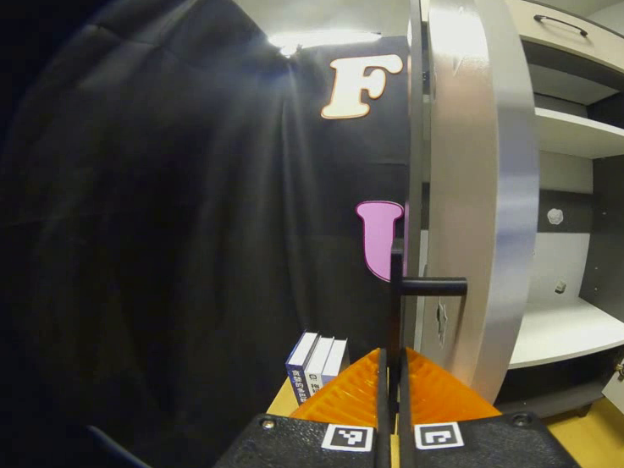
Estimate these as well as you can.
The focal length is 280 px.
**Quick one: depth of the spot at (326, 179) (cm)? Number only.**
62.5

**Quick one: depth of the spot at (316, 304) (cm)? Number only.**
69.0

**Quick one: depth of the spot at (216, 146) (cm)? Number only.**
65.8

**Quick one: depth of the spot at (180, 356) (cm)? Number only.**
65.6

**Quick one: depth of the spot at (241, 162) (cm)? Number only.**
66.9

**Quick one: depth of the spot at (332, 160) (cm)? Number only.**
61.2

